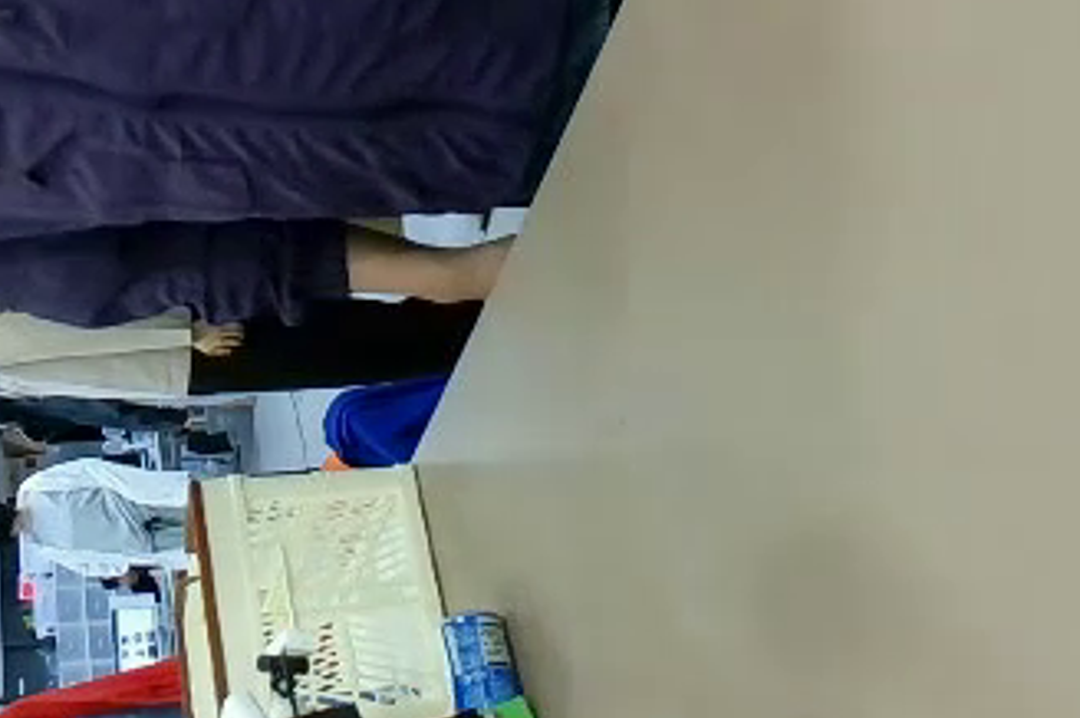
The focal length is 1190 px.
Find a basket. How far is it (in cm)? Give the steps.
Pixel: (317, 558)
Edges: (207, 617), (440, 601)
Span in the image = √((440 - 207)² + (617 - 601)²) = 234 px
Physical span ≈ 20.3 cm
Depth = focal length × physical span / span in the image = 1190 × 20.3 / 234 = 103.2 cm
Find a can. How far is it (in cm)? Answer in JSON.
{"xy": [479, 647], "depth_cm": 84.7}
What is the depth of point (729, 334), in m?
0.55
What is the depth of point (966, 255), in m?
0.38
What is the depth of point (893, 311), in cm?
42.5
